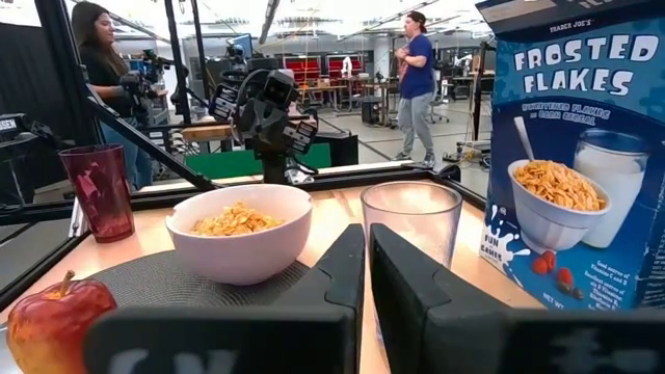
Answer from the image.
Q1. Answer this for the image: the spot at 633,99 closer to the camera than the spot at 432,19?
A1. yes

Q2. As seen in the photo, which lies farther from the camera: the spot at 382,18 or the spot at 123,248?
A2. spot at 382,18

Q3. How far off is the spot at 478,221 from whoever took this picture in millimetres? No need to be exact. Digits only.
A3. 581

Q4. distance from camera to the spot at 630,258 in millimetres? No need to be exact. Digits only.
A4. 285

